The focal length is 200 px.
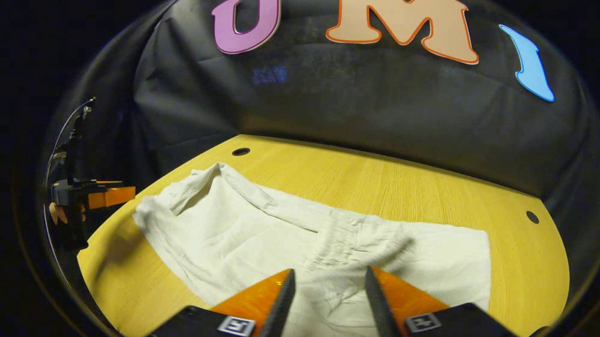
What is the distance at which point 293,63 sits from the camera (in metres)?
0.484

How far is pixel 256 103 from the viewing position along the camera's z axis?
0.654 m

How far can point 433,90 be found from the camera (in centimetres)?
36.1

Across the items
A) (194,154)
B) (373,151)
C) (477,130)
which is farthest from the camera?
(194,154)

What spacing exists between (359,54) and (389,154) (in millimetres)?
337

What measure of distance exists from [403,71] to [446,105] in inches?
5.78

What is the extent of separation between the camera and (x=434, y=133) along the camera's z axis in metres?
0.419

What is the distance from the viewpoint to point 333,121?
1.770ft

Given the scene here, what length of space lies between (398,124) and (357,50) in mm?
254

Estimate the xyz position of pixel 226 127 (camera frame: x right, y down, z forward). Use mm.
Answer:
(-322, -206, 780)

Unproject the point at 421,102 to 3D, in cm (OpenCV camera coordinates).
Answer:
(29.8, -20.5, 39.4)

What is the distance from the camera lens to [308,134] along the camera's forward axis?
0.612 meters

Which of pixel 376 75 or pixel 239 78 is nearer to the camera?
pixel 376 75

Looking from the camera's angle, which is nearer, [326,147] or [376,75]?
[376,75]

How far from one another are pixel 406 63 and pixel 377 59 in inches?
2.84

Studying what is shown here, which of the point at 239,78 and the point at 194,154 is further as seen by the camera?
the point at 194,154

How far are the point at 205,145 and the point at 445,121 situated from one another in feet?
3.314

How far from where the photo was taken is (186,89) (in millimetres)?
684

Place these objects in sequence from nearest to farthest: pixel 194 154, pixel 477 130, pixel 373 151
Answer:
pixel 477 130, pixel 373 151, pixel 194 154

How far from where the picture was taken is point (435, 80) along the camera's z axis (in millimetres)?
344

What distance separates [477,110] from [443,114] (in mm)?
104

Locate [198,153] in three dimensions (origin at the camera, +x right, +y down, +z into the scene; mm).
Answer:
(-569, -111, 973)

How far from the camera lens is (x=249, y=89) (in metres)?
0.633
